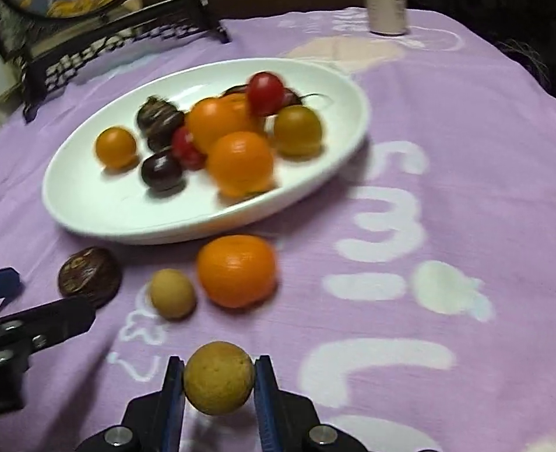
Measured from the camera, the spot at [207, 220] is 17.1 cm away.
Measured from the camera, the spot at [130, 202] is 24.1 cm away.
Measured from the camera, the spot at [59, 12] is 46.5 cm away.
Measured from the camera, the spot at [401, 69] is 36.0 cm away.
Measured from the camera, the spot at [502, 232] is 18.1 cm away.
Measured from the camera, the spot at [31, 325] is 10.9 cm away.
